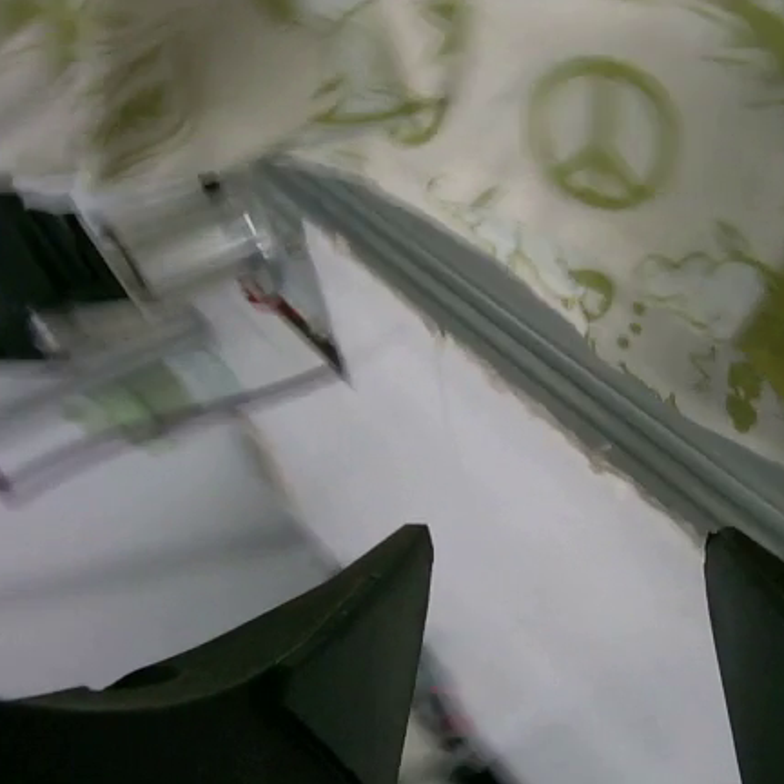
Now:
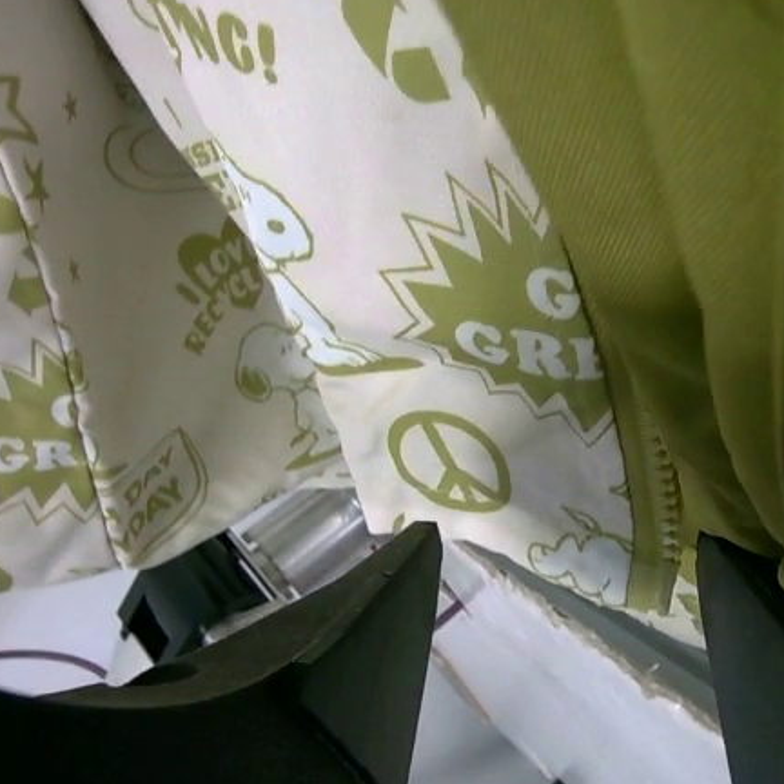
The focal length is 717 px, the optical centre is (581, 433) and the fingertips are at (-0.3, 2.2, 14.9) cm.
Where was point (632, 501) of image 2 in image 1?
out of view
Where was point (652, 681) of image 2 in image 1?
[602, 459]
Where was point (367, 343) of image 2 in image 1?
out of view
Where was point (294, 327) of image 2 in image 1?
out of view
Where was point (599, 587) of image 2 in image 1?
[708, 318]
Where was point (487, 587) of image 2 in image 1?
[411, 342]
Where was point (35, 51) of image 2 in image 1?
out of view
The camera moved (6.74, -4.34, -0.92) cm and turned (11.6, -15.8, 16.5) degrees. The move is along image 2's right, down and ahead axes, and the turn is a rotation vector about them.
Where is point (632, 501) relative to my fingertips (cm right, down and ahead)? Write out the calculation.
Match in image 1: out of view, so can't triangulate
Depth ≈ 14.3 cm
Right of the camera = (x - centre x) · depth / focal length = (632 - 581) · 14.3 / 717 = 1.0 cm
Down from the camera = (y - centre y) · depth / focal length = (501 - 433) · 14.3 / 717 = 1.4 cm
Offset = (right, down, depth) - fingertips = (1.0, 1.4, 14.3) - (-0.3, 2.2, 14.9) = (1.3, -0.8, -0.6) cm
Between the fingers? yes
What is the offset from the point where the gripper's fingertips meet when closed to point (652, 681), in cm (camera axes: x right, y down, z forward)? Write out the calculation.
Match in image 1: (602, 459)
Lens distortion: small
With the camera's turn undone = (602, 459) rotated by (-11.6, 15.8, -16.5) degrees = (837, 574)
Parallax in x = 837 - 652 = 185 px
Pixels from centre = 837 - 581 = 256 px
Depth = (focal length · move right - pixels from centre · move ahead) / parallax = (717 · 6.74 - 256 · (-0.92)) / 185 = (4832.58 - (-235.52)) / 185 = 5068.1 / 185 = 27.4 cm
Right of the camera = (x - centre x) · depth / focal length = (652 - 581) · 27.4 / 717 = 2.7 cm
Down from the camera = (y - centre y) · depth / focal length = (681 - 433) · 27.4 / 717 = 9.5 cm
Offset = (right, down, depth) - fingertips = (2.7, 9.5, 27.4) - (-0.3, 2.2, 14.9) = (3.0, 7.3, 12.5) cm
Between the fingers? no
